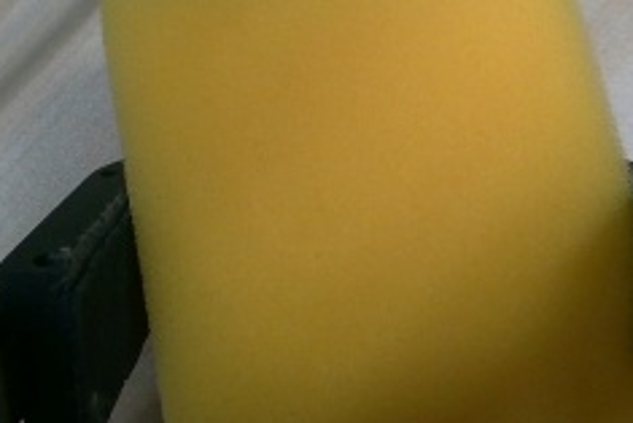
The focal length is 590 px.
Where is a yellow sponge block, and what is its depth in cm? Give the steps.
Location: (383, 208)
Edges: (144, 269), (631, 192)
Size in the image = √((631 - 144)² + (269 - 192)²) = 493 px
Real size ≈ 6.8 cm
Distance from the camera = focal length · real size / size in the image = 590 · 6.8 / 493 = 8.1 cm
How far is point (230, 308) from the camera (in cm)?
7.4
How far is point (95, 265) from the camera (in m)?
0.069
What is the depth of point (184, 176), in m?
0.077
